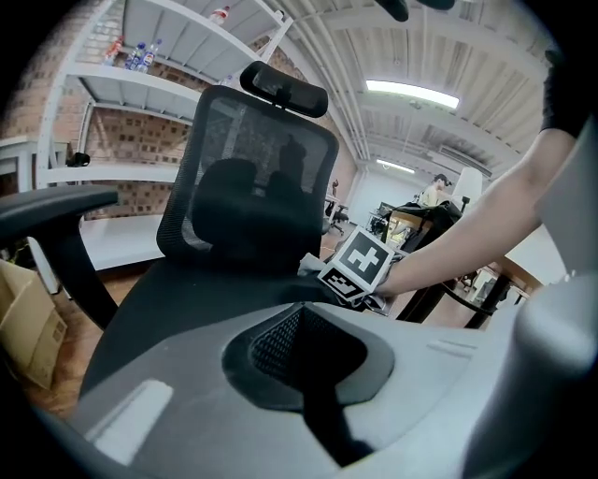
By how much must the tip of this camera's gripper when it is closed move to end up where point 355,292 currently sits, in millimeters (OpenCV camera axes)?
(68, 23, 67)

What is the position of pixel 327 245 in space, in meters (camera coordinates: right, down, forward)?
(0.466, 0.153, 2.306)

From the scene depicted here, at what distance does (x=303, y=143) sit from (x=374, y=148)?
4.613 m

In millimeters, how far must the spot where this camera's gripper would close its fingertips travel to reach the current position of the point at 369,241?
117

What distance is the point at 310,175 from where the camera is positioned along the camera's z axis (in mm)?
449

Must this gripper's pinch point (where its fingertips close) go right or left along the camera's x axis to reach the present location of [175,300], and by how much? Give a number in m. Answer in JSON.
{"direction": "left", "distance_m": 0.226}

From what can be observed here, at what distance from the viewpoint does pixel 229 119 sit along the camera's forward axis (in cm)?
32.0

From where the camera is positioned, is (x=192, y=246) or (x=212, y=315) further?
(x=192, y=246)

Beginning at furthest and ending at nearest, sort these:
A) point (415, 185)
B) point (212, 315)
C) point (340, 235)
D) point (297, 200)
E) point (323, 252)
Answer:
point (415, 185) → point (340, 235) → point (323, 252) → point (297, 200) → point (212, 315)

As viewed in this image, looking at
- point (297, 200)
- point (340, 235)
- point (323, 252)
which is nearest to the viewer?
point (297, 200)

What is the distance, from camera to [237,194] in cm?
34.7

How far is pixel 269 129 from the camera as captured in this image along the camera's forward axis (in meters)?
0.386

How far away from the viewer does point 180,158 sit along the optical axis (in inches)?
36.07

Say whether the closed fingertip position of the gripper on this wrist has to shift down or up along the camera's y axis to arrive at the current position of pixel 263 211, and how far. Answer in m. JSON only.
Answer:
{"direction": "up", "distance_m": 0.121}

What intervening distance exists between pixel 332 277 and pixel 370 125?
436.4 centimetres

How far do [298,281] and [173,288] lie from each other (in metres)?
0.317

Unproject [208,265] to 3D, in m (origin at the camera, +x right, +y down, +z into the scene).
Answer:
(-0.242, 0.077, 0.337)

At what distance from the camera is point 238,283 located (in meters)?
0.326

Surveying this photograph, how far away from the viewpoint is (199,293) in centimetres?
23.6

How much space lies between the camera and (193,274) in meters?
0.280

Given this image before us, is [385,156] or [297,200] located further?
[385,156]

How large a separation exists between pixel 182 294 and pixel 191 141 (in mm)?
365

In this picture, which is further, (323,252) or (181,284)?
(323,252)

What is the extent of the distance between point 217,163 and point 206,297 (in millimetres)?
321

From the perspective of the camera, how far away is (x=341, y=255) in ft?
0.569

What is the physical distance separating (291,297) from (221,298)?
0.160m

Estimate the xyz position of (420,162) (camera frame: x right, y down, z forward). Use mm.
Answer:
(3483, -2123, 3030)
